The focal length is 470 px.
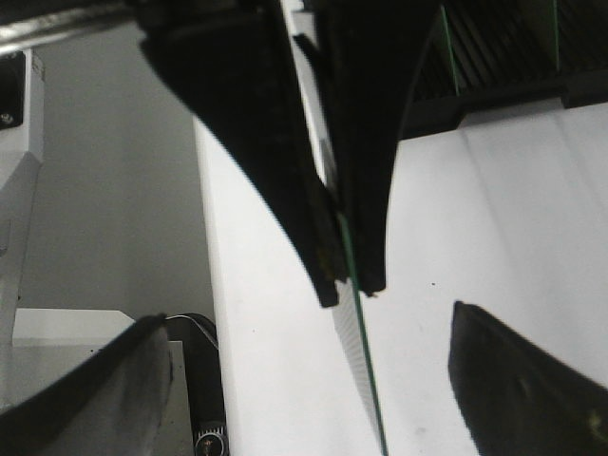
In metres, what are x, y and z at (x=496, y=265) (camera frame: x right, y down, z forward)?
(0.130, 0.032, 0.314)

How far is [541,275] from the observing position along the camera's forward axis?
0.310m

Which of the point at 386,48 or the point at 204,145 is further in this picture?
the point at 204,145

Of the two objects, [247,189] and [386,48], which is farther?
[247,189]

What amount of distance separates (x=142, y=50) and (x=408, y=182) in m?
0.283

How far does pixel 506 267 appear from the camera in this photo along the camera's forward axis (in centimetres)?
31.3

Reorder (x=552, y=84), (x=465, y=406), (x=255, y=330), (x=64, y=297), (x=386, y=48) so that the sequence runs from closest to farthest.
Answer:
(x=386, y=48) → (x=465, y=406) → (x=255, y=330) → (x=552, y=84) → (x=64, y=297)

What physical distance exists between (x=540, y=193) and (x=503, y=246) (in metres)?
0.051

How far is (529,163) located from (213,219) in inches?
9.22

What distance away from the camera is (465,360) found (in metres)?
0.106

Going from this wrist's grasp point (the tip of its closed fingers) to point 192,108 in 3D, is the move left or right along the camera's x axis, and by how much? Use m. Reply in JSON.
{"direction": "left", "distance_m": 0.023}

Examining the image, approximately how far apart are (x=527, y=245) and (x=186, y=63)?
0.299m

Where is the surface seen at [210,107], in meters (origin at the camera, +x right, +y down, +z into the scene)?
(-0.016, -0.020, 0.084)

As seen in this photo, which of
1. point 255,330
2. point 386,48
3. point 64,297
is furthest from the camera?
point 64,297

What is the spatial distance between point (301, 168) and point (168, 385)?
6.2cm

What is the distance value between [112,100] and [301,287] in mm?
1258

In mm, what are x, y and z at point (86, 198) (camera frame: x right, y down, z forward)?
(-566, -50, 1245)

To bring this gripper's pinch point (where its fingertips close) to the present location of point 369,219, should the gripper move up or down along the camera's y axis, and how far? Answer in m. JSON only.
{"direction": "up", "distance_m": 0.031}

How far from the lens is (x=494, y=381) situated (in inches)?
3.64

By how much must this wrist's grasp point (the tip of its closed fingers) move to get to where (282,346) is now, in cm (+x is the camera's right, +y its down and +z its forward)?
(-1.5, 5.0, 18.2)

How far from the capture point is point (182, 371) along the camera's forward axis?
34.43 inches

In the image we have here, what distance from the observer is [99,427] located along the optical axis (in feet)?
0.261

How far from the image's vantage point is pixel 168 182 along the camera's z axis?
1.252 metres

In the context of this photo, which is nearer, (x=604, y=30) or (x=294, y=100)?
(x=294, y=100)

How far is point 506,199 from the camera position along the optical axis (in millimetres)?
334

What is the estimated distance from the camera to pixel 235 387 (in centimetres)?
29.0

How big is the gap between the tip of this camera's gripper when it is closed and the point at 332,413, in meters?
0.186
